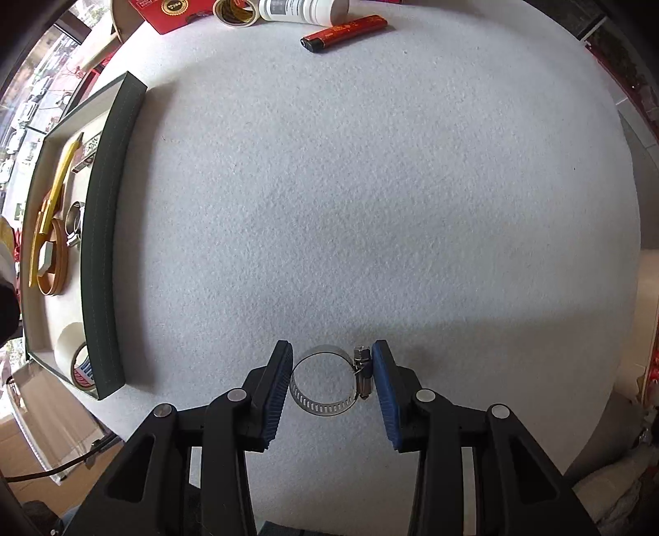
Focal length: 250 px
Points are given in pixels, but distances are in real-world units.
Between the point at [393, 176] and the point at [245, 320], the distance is 0.168 meters.
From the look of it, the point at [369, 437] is 0.204 meters from the camera.
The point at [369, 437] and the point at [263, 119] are 0.306 meters apart.
